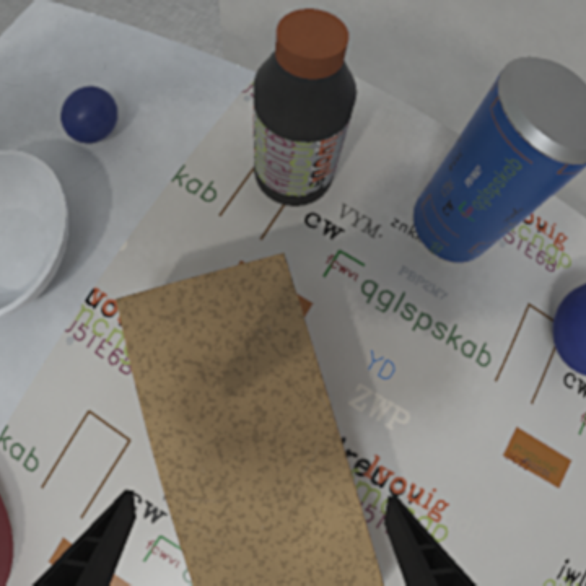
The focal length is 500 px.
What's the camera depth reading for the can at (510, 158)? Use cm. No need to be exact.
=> 18
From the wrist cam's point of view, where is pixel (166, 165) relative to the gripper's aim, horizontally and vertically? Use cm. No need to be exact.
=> left by 6, then up by 12
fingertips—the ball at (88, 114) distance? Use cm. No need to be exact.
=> 24
